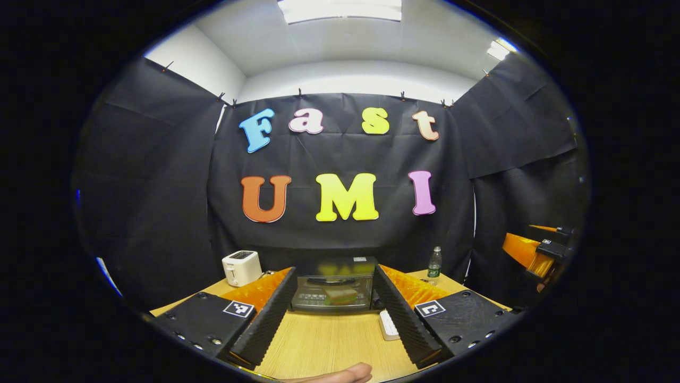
The range from the camera to the black electric oven at (333, 289) is 45.7 centimetres.
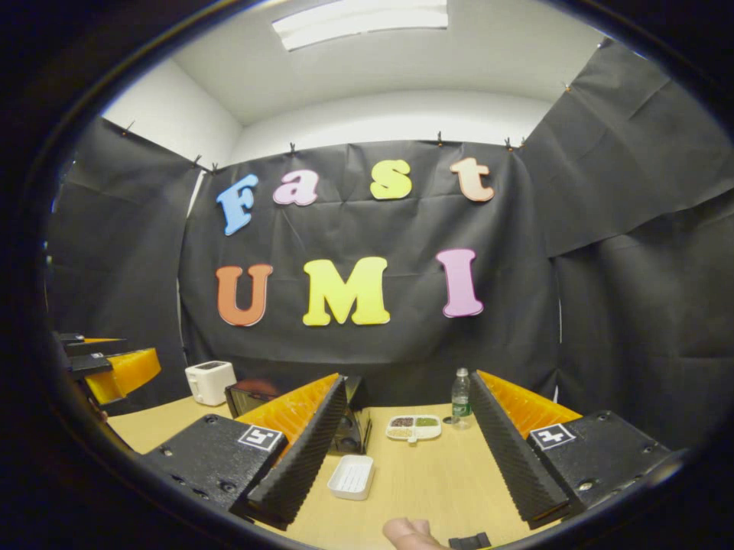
The range from the camera to point (352, 444) is 45.2 centimetres.
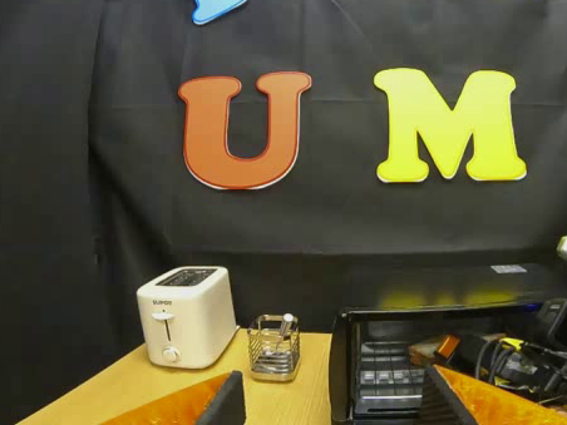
The range from the camera to point (252, 148) is 86.9 centimetres.
